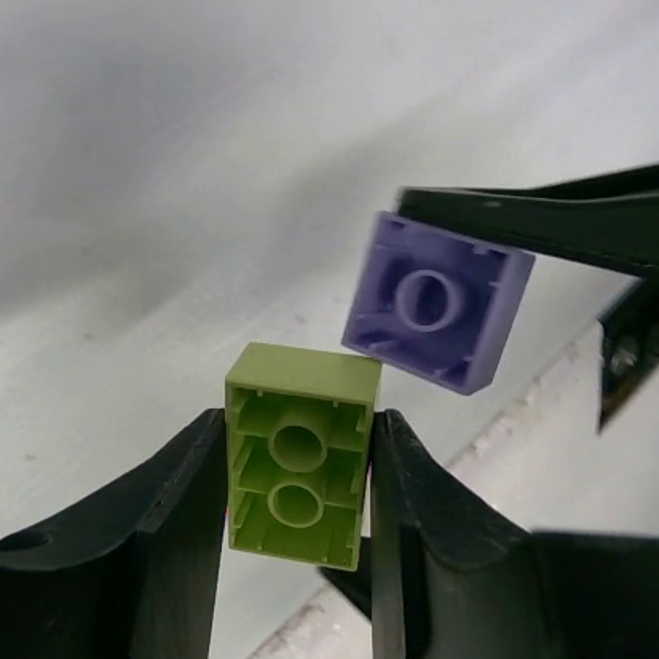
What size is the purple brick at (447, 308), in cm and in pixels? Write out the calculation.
Physical span ~ 3.4 cm
Endpoints: (360, 283), (510, 327)
Span in the image = sqrt((510 - 360)**2 + (327 - 283)**2) = 156 px
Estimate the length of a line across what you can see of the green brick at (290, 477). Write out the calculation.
Physical span ~ 4.8 cm
Endpoints: (281, 556), (306, 350)
Span in the image = sqrt((306 - 281)**2 + (556 - 350)**2) = 208 px
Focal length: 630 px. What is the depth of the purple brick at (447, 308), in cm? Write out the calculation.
Depth = focal length * physical span / span in the image = 630 * 3.4 / 156 = 13.7 cm
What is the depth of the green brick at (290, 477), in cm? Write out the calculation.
Depth = focal length * physical span / span in the image = 630 * 4.8 / 208 = 14.5 cm
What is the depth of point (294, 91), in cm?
18.0
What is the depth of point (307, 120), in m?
0.187
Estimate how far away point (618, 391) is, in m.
0.445
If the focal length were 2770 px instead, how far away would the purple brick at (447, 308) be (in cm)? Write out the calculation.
Depth = focal length * physical span / span in the image = 2770 * 3.4 / 156 = 60.4 cm
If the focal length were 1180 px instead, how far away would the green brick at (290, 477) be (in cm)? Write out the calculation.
Depth = focal length * physical span / span in the image = 1180 * 4.8 / 208 = 27.2 cm
